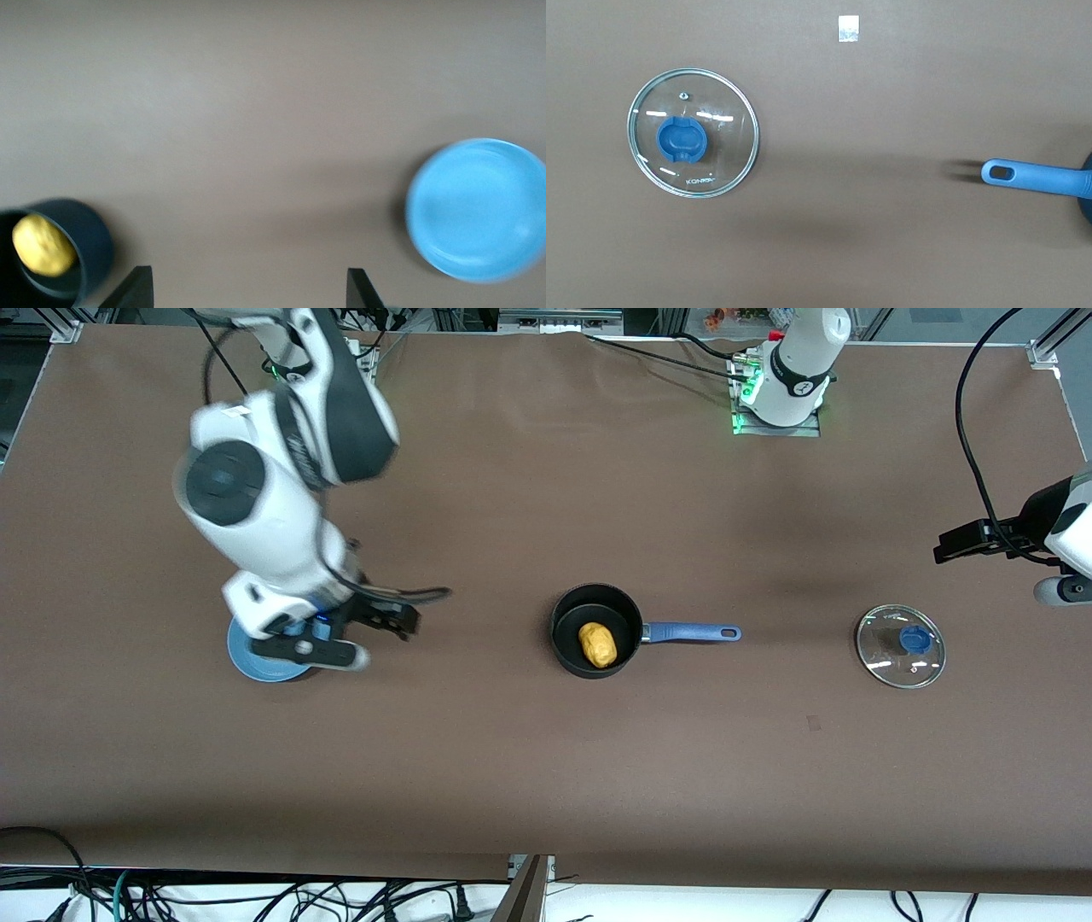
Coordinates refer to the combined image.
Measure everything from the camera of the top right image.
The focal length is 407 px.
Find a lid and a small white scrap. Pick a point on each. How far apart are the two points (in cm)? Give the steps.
Lid: pixel (692, 132), depth ≈ 49.1 cm
Small white scrap: pixel (850, 28), depth ≈ 50.3 cm
Gap across the image ≈ 23.4 cm
Depth gap = 50.3 − 49.1 = 1.2 cm
Straight-line distance = √(gap across the image² + depth gap²) = √(23.4² + 1.2²) = 23.4 cm
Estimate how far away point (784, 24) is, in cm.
50.2
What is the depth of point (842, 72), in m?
0.515
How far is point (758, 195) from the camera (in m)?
0.556
